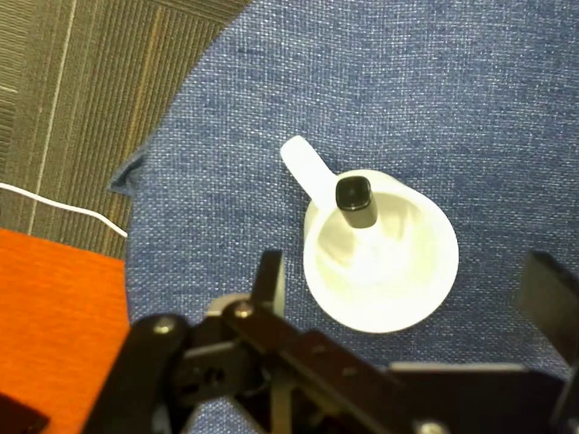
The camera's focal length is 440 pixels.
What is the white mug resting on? The white mug is resting on a blue, denim-like fabric surface.
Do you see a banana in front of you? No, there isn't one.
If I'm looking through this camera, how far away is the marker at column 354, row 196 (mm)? 211
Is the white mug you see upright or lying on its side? The white mug is upright.
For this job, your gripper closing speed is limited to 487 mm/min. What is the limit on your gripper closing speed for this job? 487 mm/min
